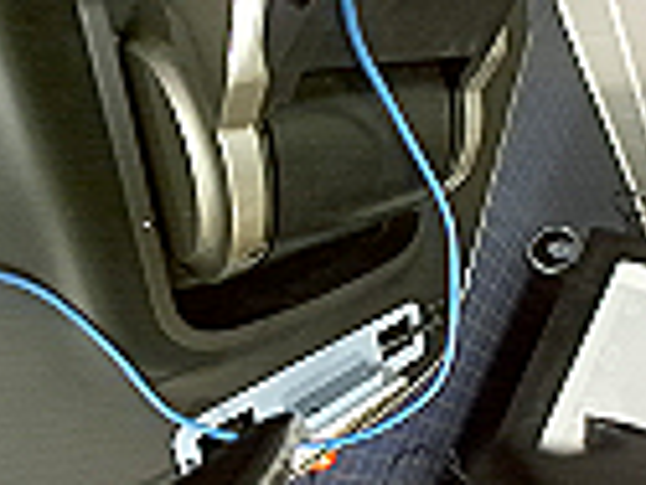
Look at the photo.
Operator: Which is closer: the surface at (100, 188), the surface at (571, 188)?
Robot: The surface at (100, 188).
Operator: Find the real distance, not the image one, between the surface at (385, 239) and the surface at (467, 219).
Robot: About 110 millimetres.
Operator: What distance separates the surface at (385, 239) from the camera?
Robot: About 361 millimetres.
Operator: Distance of the surface at (467, 219) from the lens?
Robot: About 426 millimetres.
Operator: depth of the surface at (302, 147)
Robot: About 198 millimetres.
Operator: How far back from the lens is the surface at (534, 105)?
Robot: About 1117 millimetres.
Operator: Depth to the surface at (452, 399), please.
Robot: About 1159 millimetres.
